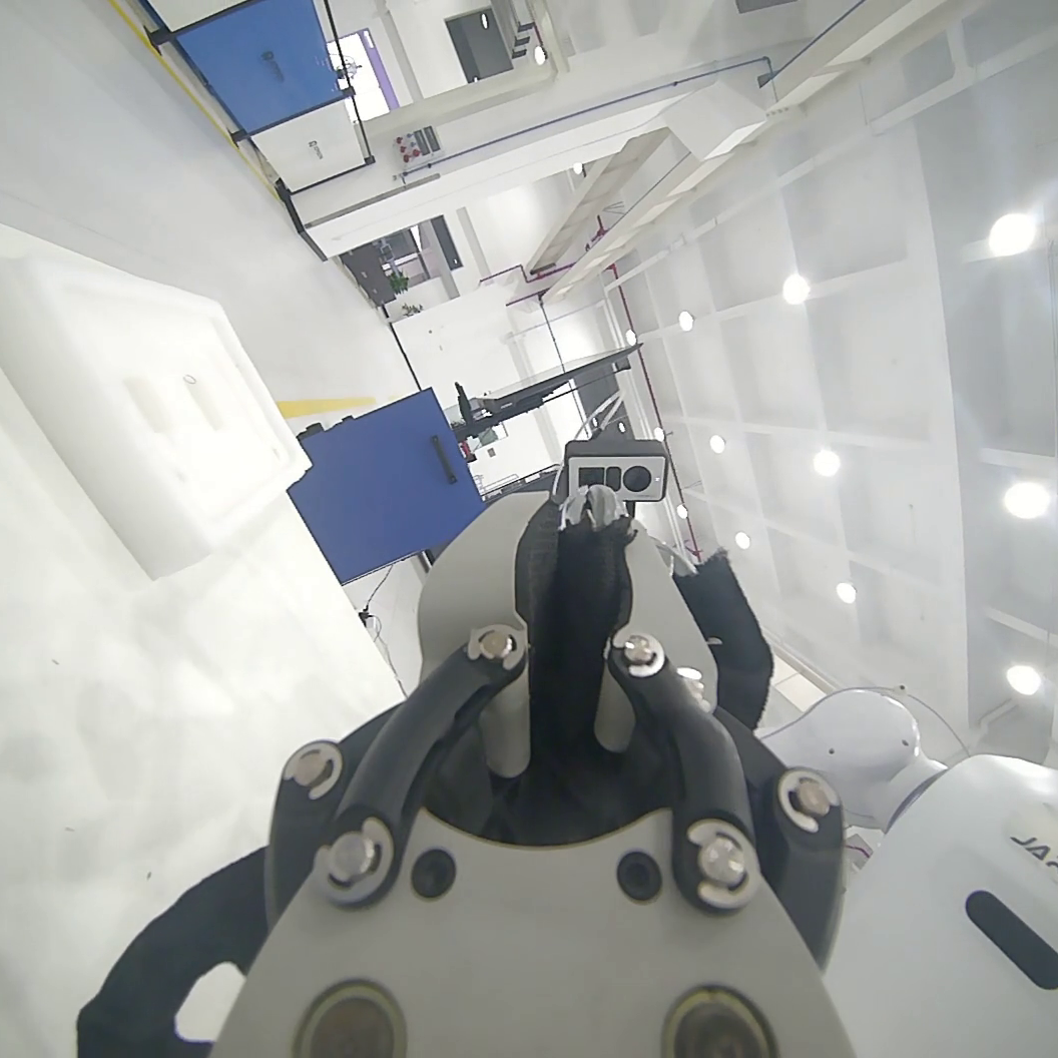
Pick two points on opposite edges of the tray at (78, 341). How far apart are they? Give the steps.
Physical size ≈ 19.5 cm
Edge pixels: (59, 261), (239, 529)
Size in the image = √((239 − 59)² + (529 − 261)²) = 323 px
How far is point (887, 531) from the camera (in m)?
3.88
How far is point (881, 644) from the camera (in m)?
4.33
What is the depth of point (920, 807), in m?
0.38
